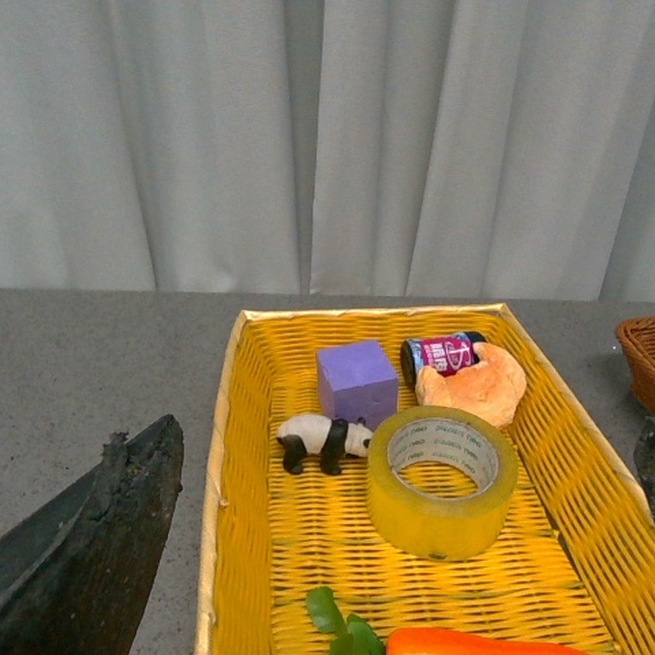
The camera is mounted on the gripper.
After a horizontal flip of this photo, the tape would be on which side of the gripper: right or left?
left
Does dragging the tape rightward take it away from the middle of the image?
yes
